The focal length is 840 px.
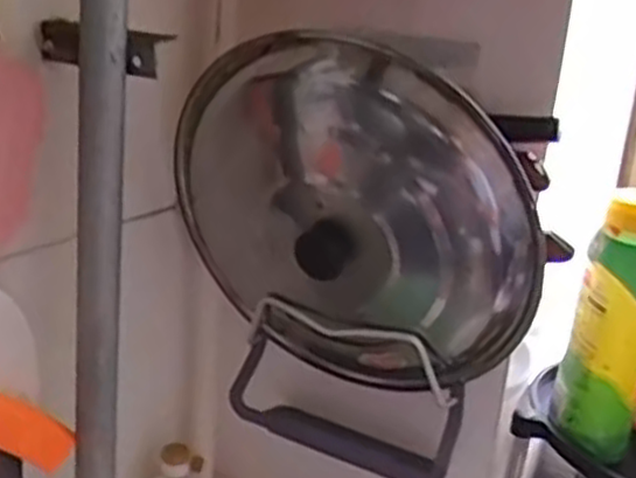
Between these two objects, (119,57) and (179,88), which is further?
(179,88)

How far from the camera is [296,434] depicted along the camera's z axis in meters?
0.812

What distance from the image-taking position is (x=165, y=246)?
0.824m

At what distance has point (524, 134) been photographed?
0.663m

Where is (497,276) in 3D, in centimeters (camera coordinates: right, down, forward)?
(14.9, 3.1, 69.3)

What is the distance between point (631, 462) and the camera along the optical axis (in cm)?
77.0

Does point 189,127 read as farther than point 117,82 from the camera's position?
Yes

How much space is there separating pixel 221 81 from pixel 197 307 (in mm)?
261

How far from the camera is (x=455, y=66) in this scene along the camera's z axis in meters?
0.709

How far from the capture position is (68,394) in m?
0.679

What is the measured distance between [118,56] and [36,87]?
9.5 cm

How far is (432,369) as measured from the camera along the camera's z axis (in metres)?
0.716

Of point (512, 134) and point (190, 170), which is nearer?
point (512, 134)

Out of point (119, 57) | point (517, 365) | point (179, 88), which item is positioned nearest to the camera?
point (119, 57)

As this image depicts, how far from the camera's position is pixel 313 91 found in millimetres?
717

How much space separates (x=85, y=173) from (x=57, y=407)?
0.659 ft

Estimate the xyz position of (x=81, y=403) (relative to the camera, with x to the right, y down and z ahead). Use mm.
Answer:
(-186, 129, 658)

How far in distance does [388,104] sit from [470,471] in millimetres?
363

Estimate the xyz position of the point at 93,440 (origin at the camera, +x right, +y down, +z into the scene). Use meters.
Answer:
(-0.176, 0.158, 0.662)

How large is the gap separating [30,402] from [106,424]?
0.060 metres

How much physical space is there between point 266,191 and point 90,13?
233 millimetres

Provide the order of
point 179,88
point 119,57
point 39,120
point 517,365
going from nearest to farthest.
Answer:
point 119,57, point 39,120, point 179,88, point 517,365

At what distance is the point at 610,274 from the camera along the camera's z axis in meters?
0.708
